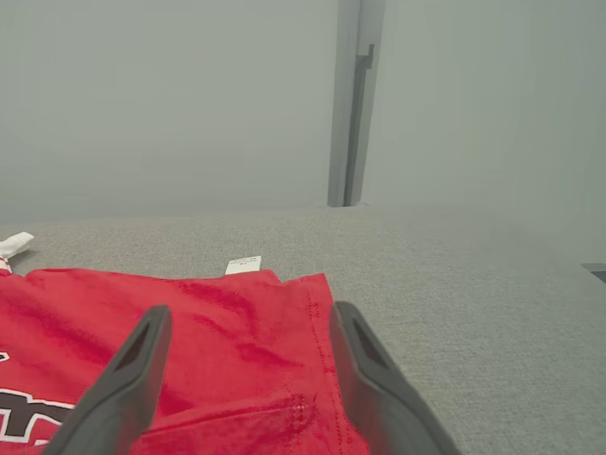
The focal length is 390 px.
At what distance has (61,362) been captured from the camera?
0.206 m

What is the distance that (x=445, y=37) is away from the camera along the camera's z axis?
0.677m

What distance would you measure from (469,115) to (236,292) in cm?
61.9

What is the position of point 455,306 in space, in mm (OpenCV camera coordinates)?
(106, 56, 291)

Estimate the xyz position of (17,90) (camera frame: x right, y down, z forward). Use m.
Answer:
(-0.460, -0.225, 0.608)

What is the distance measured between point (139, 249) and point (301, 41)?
44.9 cm

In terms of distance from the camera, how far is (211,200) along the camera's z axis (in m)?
0.738

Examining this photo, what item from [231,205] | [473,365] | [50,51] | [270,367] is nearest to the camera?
[270,367]

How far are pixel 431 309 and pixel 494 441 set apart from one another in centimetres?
10.1

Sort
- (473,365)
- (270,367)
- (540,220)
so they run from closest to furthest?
(270,367) → (473,365) → (540,220)

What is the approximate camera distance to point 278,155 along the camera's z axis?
0.720m

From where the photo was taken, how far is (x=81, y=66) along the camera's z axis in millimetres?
611

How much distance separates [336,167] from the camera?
0.747 metres

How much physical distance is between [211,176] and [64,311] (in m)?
0.504

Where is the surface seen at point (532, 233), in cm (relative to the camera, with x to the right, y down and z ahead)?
(22.7, 0.8, 43.1)

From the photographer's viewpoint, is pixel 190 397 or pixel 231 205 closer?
pixel 190 397

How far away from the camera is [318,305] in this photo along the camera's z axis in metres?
0.262

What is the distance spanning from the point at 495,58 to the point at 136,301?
2.234 ft

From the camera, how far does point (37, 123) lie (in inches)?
24.92

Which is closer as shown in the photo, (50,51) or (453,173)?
(50,51)

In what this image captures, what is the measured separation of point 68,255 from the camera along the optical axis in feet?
1.091

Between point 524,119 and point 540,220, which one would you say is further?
point 540,220

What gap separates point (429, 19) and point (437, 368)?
0.588m
